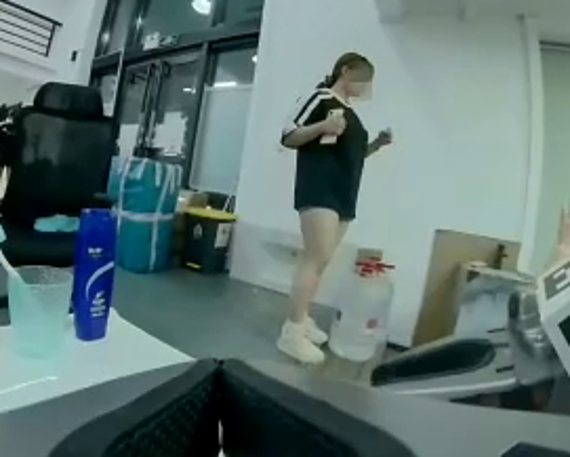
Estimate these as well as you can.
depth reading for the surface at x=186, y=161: 3.5 m
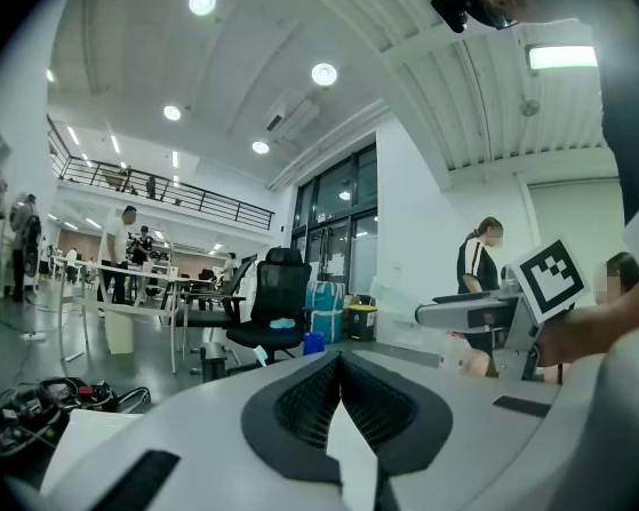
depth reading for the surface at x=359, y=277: 3.5 m
